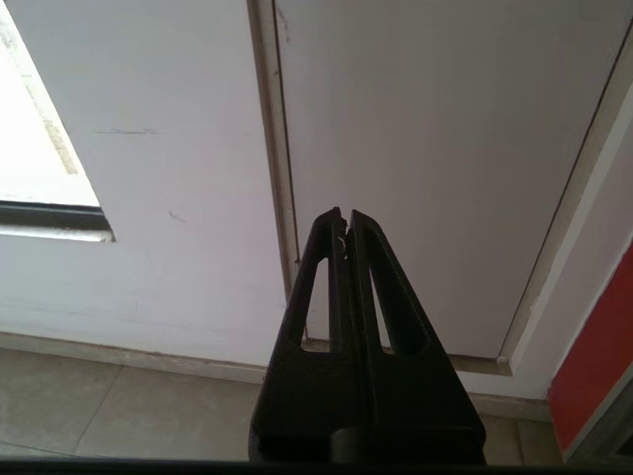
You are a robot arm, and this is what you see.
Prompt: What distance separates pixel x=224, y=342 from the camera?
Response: Maybe 1.189 m.

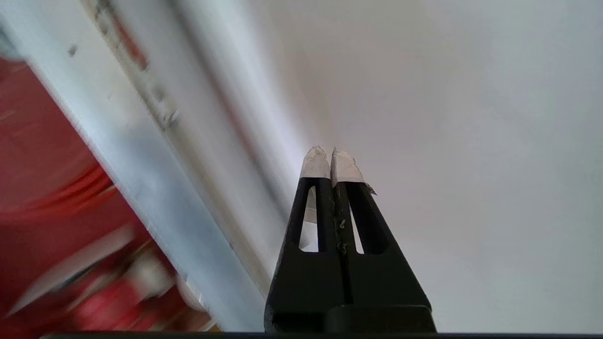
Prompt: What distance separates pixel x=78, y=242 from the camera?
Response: Maybe 0.651 m.

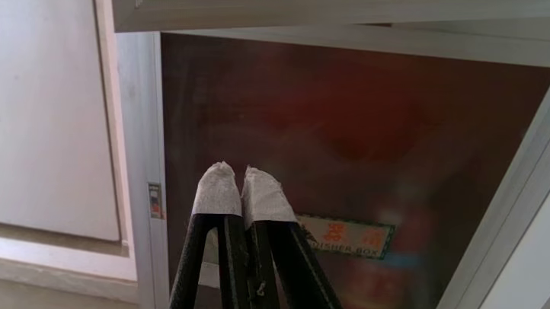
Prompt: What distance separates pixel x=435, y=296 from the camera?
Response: Maybe 0.984 m.

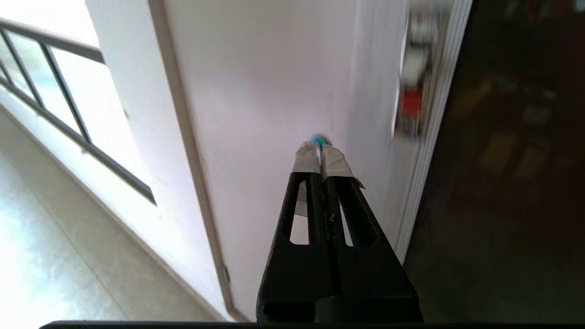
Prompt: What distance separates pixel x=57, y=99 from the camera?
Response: Maybe 2.090 m.

